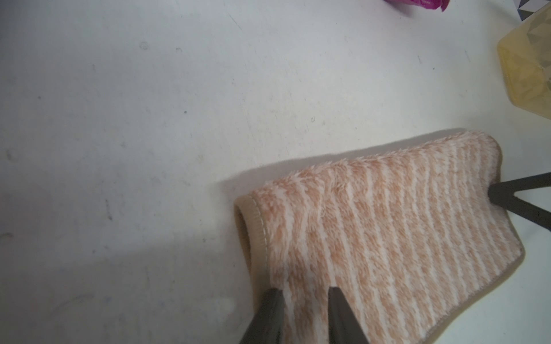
Q: Along the viewing direction, how far away is the surface at 393,57?
Options: 336 mm | 184 mm
A: 184 mm
Q: Along the viewing direction, how far away is the surface at 304,152?
Options: 70 mm | 127 mm
A: 127 mm
Q: Along the viewing direction, how far away is the surface at 275,318?
Options: 228 mm | 128 mm | 71 mm | 40 mm
A: 71 mm
